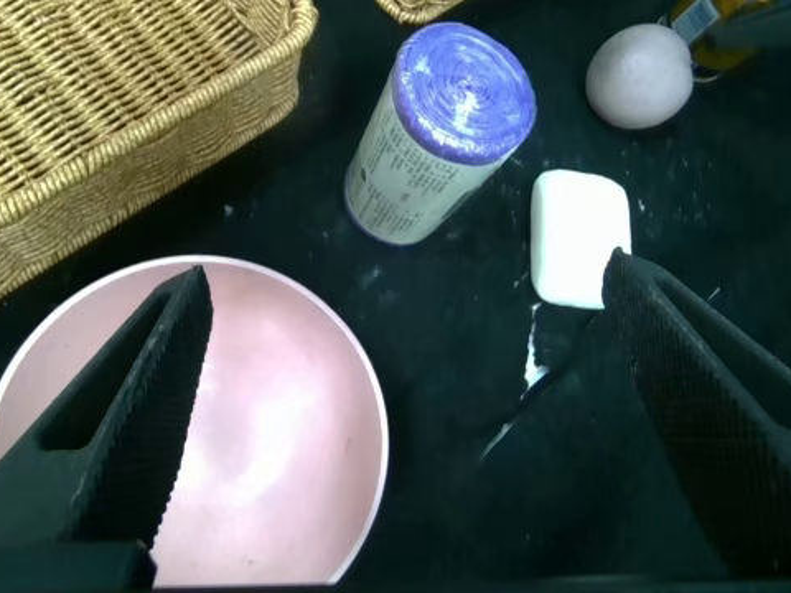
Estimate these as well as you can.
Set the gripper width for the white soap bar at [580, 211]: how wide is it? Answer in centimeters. 6.4 cm
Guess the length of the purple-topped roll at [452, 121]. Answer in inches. 4.6 in
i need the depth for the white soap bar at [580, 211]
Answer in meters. 0.331 m
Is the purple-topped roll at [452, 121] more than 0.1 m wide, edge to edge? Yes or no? no
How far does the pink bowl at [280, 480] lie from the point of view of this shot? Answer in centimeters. 26.7 cm
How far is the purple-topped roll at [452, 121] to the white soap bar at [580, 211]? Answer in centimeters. 15.4 cm
